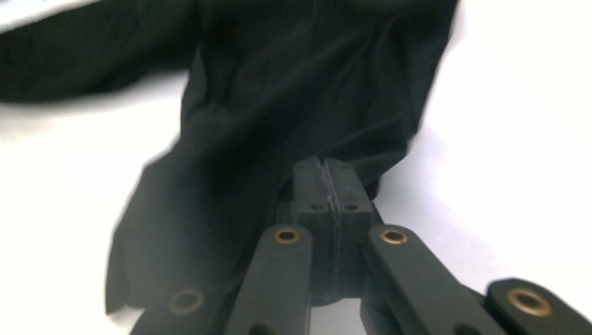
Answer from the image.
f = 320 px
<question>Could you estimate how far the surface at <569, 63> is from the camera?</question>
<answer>0.202 metres</answer>
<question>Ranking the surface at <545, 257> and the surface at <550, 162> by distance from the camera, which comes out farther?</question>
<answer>the surface at <550, 162></answer>
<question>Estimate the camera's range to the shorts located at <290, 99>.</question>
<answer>0.169 metres</answer>
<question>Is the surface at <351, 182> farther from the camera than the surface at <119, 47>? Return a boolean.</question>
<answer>false</answer>
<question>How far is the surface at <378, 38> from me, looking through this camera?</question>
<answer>0.180 metres</answer>
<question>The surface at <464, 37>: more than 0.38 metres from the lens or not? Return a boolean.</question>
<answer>false</answer>
